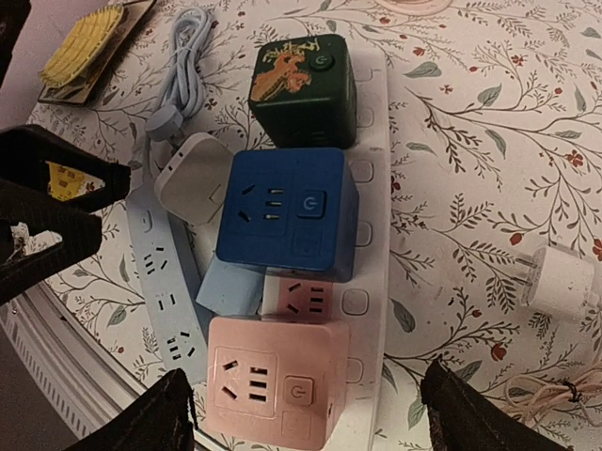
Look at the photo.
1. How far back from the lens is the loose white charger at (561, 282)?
approx. 153 mm
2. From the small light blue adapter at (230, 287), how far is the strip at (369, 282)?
approx. 92 mm
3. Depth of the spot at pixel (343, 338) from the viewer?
approx. 158 mm
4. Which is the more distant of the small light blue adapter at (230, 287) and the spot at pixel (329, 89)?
the small light blue adapter at (230, 287)
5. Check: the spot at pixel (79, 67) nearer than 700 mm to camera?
yes
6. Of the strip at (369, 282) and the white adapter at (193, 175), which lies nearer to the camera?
the strip
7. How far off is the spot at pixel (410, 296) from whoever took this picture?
approx. 204 mm
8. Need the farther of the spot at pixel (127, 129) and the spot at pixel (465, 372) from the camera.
the spot at pixel (127, 129)
